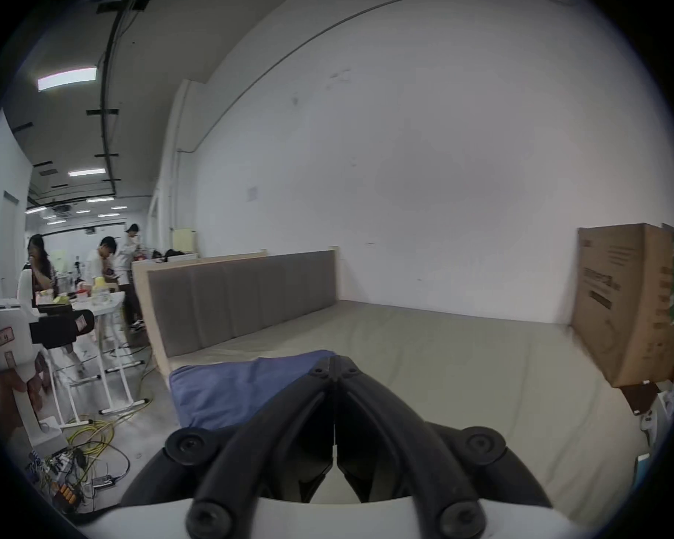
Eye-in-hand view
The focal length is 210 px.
<question>Depth of the surface at (330, 216) from the viewer in centimetres?</question>
<answer>152.2cm.</answer>
<question>Can you measure the surface at (154, 336) to the surface at (330, 216) in centimetres?</question>
<answer>132.2cm.</answer>
<question>Which one is deeper in the image, the surface at (379, 322) or the surface at (195, 346)?</question>
<answer>The surface at (379, 322).</answer>
<question>How far does the surface at (380, 342) lie from the point of view of this shot in centimetres?</question>
<answer>82.8cm.</answer>
